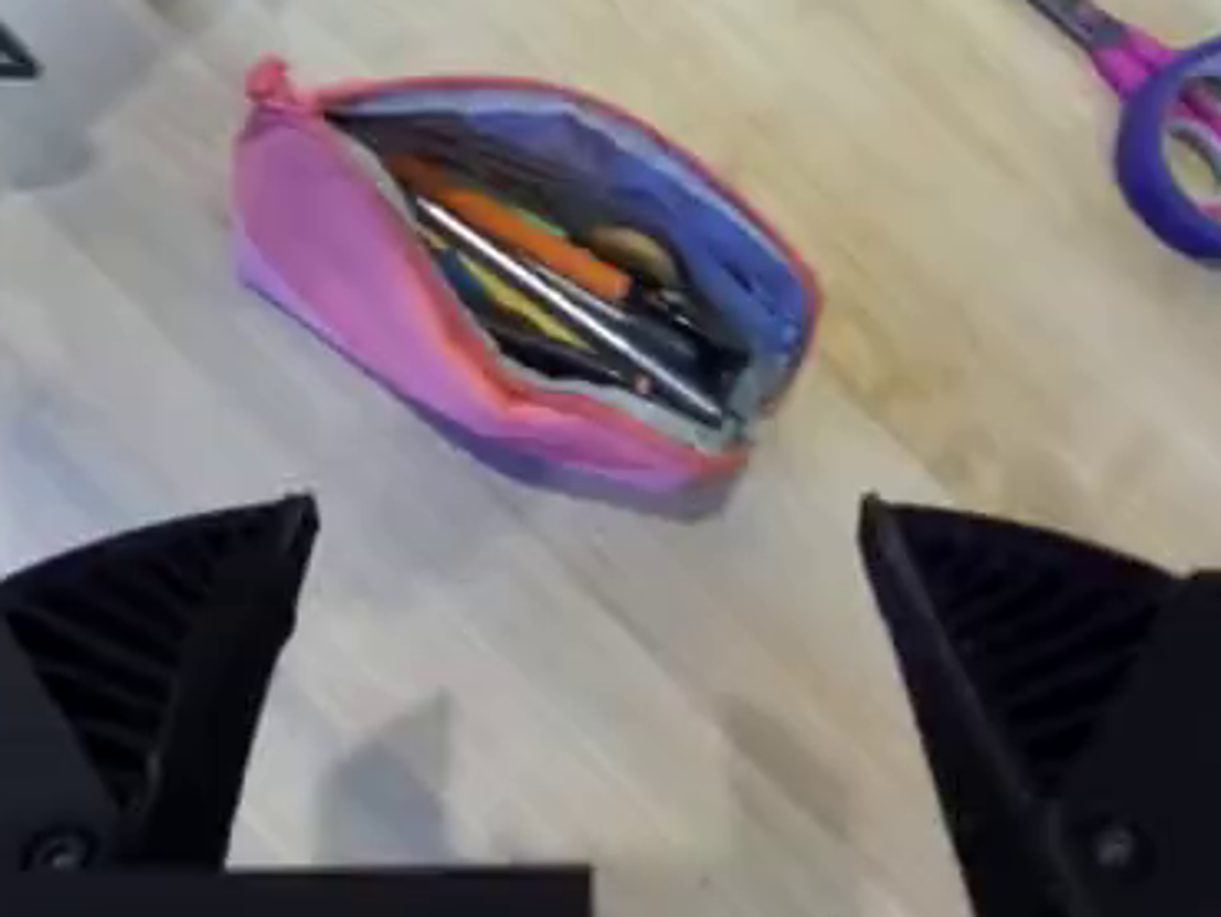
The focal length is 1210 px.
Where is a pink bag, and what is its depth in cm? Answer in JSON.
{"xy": [339, 263], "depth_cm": 43.7}
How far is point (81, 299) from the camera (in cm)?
47.4
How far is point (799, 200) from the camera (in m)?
0.525
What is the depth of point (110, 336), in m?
0.472
